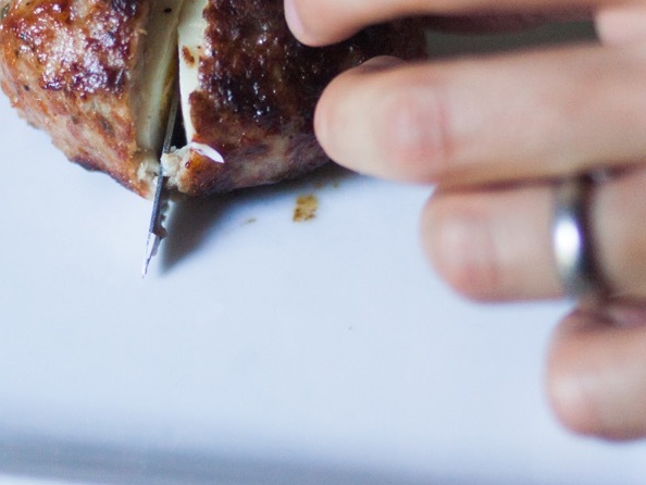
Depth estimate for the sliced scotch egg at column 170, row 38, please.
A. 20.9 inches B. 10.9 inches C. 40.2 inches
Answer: B
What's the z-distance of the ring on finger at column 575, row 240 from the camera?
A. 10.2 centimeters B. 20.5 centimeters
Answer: B
